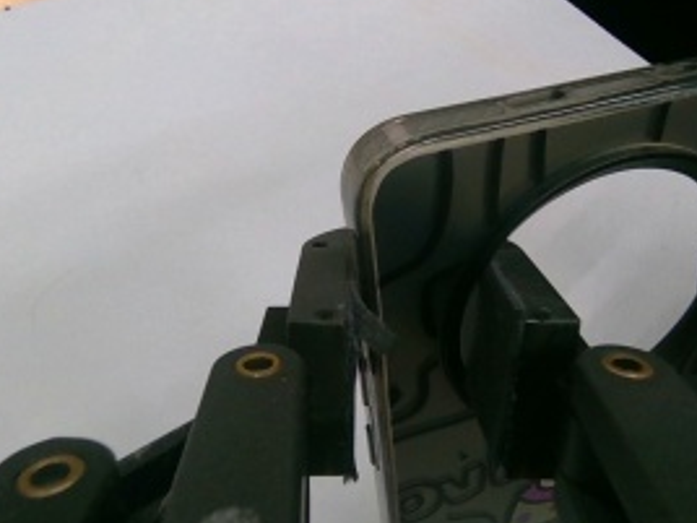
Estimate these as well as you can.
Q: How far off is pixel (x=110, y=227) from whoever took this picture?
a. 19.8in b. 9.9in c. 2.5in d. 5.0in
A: b
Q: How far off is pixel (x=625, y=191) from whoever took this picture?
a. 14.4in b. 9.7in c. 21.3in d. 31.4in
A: a
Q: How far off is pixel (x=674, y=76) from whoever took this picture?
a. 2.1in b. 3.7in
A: b
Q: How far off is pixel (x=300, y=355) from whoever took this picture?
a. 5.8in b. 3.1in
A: b
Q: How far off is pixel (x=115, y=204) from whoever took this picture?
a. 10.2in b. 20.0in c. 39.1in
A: a
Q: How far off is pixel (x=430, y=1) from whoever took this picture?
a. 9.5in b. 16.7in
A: b
